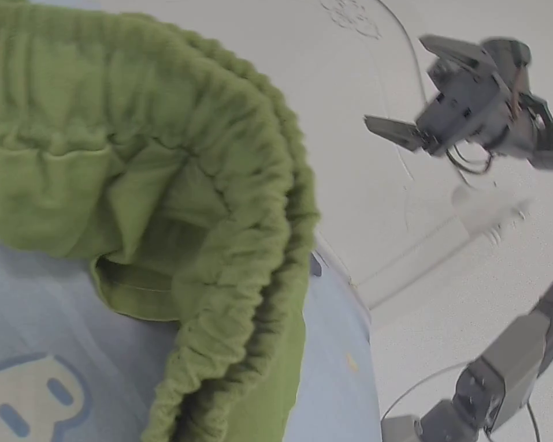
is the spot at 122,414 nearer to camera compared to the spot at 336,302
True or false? true
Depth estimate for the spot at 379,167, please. 0.866 metres
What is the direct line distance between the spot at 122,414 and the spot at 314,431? 0.176 metres
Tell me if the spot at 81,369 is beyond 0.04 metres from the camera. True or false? true
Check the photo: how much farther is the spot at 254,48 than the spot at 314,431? 0.739 metres
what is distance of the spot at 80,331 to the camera 0.095 metres
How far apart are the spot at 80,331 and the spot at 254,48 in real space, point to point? 1.031 metres
